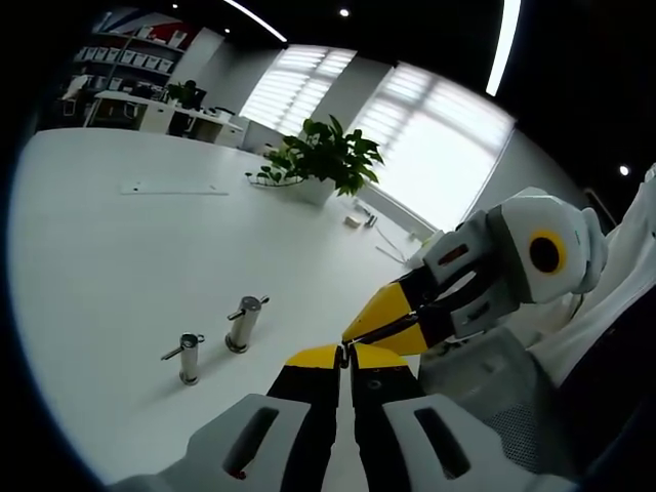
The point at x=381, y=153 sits 2.3 m from the camera.
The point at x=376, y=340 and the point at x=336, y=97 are 3.1 m apart.
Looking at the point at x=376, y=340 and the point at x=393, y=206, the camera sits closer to the point at x=376, y=340.
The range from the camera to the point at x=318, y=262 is 0.5 m.
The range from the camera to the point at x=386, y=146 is 2.3 m.
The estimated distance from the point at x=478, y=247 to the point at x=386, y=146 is 2.5 m.
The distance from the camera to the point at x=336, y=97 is 2.4 m.
